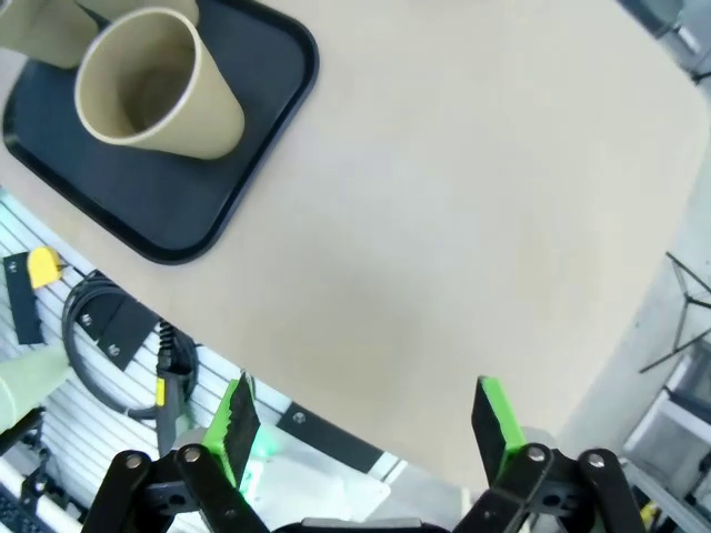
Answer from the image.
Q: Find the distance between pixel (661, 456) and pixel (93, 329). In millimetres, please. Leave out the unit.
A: 2218
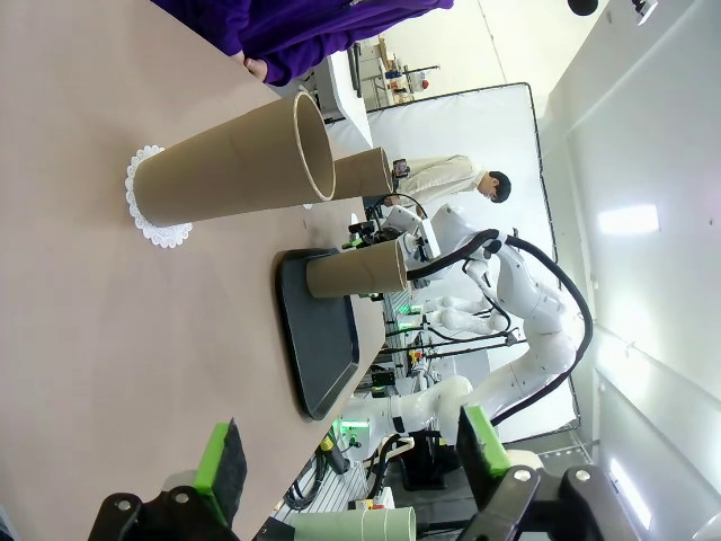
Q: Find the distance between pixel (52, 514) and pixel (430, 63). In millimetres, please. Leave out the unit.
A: 5497
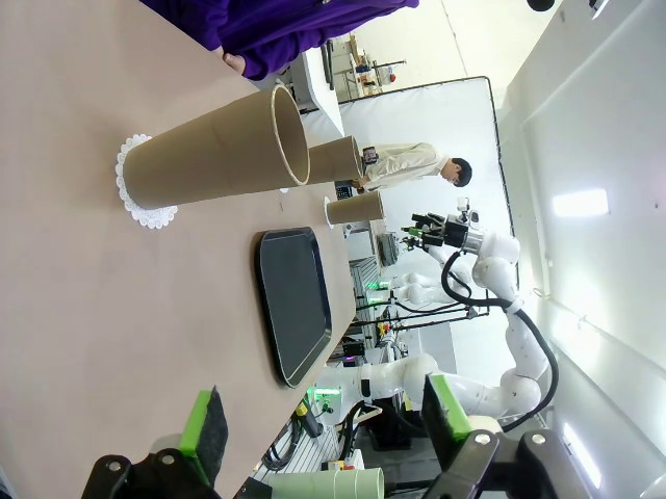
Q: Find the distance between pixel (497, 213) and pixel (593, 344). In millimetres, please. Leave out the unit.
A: 1600
